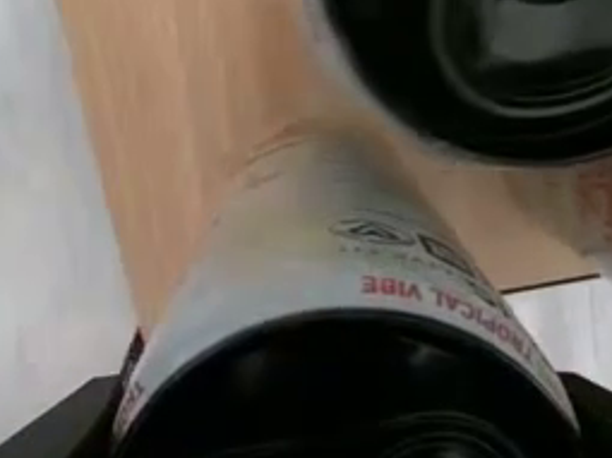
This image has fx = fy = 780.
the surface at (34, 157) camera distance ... 292 millimetres
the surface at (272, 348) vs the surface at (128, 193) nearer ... the surface at (272, 348)
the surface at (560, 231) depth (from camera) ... 236 millimetres
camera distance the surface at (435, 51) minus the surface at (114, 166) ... -157 millimetres
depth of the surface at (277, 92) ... 246 millimetres
